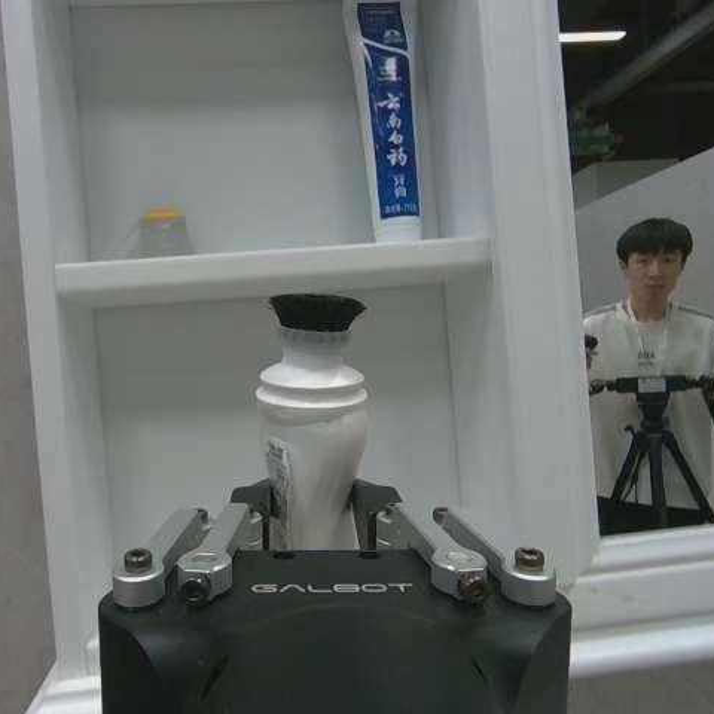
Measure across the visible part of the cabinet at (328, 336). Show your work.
Physical size ≈ 32.1 cm
Opposite edges: (30, 353), (579, 322)
Size in pixels = √((579 - 30)² + (353 - 322)²) = 550 px
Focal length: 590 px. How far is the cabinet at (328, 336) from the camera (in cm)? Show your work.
Distance from the camera = focal length × physical size / size in pixels = 590 × 32.1 / 550 = 34.4 cm
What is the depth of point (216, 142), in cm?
44.1
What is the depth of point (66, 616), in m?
0.34
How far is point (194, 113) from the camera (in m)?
0.44
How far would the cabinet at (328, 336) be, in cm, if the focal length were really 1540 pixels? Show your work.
Distance from the camera = focal length × physical size / size in pixels = 1540 × 32.1 / 550 = 89.9 cm
